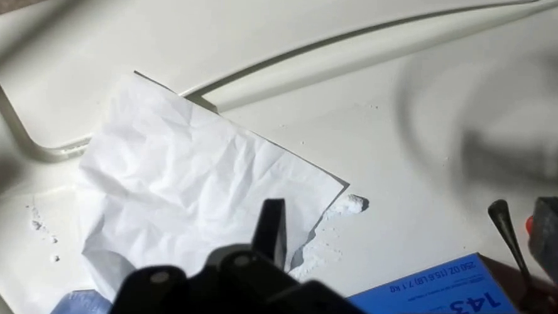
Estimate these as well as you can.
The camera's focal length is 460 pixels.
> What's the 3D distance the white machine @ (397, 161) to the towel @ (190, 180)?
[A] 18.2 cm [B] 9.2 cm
[A]
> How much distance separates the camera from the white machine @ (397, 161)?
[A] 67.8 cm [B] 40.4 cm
[B]
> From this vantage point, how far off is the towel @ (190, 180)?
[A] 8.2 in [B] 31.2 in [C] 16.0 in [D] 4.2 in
[C]
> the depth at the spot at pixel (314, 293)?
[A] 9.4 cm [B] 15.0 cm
[A]
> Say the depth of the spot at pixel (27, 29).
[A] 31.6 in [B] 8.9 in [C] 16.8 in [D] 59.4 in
[C]
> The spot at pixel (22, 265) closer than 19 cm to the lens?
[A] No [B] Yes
[A]
